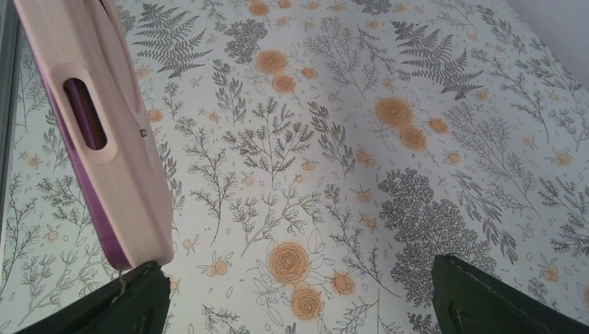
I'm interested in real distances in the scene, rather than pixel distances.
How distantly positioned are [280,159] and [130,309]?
0.265 m

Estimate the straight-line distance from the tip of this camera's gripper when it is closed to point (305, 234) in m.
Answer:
0.211

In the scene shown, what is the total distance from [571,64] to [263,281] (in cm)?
49.6

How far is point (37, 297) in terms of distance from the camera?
0.274 m

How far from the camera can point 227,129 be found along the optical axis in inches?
13.92

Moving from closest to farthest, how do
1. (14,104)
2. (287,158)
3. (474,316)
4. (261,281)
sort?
(474,316), (261,281), (287,158), (14,104)

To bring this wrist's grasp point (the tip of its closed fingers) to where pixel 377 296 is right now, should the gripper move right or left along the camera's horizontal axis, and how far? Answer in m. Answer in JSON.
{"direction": "right", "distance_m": 0.075}

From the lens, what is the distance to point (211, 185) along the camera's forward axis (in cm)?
32.4

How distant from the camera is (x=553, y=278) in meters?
0.290

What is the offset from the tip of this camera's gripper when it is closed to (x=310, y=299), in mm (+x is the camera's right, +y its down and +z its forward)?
(12, 87, 183)

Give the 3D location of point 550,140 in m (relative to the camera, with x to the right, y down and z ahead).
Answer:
(0.308, -0.036, 0.356)

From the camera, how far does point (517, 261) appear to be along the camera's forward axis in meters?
0.296

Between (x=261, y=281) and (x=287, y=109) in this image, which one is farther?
(x=287, y=109)

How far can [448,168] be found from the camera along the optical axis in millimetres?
338

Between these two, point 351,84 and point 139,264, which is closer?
point 139,264

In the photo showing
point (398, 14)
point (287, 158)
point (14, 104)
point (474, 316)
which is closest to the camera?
point (474, 316)

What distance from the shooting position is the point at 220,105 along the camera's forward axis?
0.368 m

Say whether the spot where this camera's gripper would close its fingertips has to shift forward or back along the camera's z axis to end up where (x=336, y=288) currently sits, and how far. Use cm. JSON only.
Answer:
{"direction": "forward", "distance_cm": 18.8}

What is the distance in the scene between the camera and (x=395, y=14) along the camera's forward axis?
1.455 ft

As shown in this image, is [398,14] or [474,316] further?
[398,14]

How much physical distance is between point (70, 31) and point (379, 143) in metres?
0.316

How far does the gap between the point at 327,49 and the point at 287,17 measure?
0.273 ft

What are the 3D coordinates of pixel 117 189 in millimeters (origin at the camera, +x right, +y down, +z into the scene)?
(-50, 6, 84)

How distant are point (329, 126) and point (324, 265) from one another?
16.0cm

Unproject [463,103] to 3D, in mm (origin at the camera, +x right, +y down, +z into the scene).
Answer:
(214, -84, 377)

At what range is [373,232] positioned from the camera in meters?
0.306
